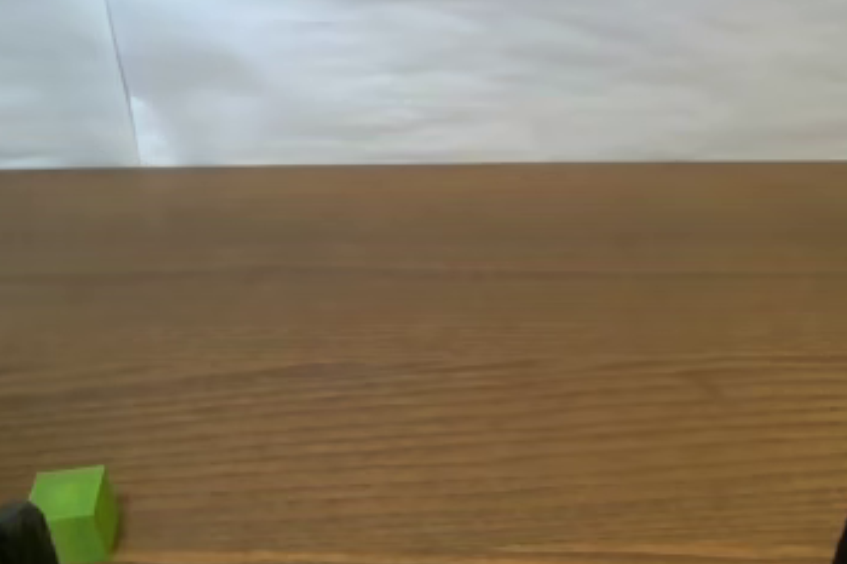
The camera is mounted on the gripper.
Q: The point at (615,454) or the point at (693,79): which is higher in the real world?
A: the point at (693,79)
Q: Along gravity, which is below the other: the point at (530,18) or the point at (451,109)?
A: the point at (451,109)
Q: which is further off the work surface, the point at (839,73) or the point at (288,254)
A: the point at (839,73)
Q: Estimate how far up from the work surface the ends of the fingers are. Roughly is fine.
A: 172 mm
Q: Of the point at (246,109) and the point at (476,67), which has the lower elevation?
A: the point at (246,109)
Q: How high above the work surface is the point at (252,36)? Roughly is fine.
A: 99 mm
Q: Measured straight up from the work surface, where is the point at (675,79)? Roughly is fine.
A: 67 mm
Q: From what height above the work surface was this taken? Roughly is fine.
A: 250 mm
